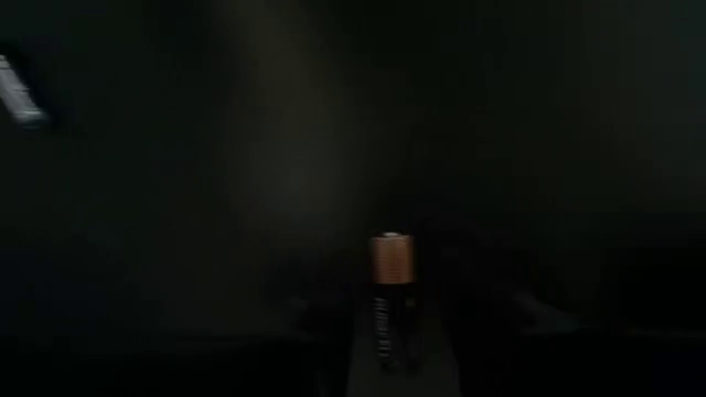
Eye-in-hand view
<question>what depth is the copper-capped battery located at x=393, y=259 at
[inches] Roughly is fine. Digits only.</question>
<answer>5</answer>
